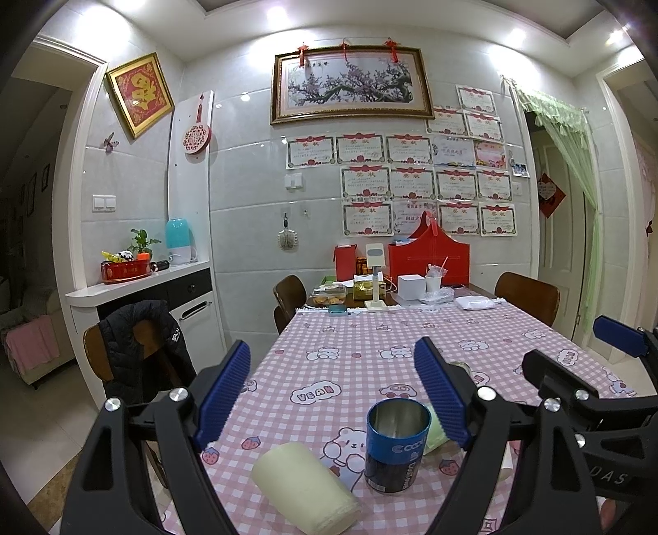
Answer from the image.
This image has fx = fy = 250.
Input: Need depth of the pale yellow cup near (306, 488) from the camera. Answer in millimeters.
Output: ~171 millimeters
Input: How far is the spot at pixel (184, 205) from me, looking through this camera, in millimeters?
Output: ~1397 millimeters
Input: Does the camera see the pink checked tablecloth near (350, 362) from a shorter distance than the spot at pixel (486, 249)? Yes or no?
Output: yes
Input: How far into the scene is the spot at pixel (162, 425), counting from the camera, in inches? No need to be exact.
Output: ~2 inches
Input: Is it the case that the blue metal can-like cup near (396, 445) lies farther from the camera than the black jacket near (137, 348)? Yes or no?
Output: no
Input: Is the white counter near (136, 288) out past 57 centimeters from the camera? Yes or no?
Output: yes
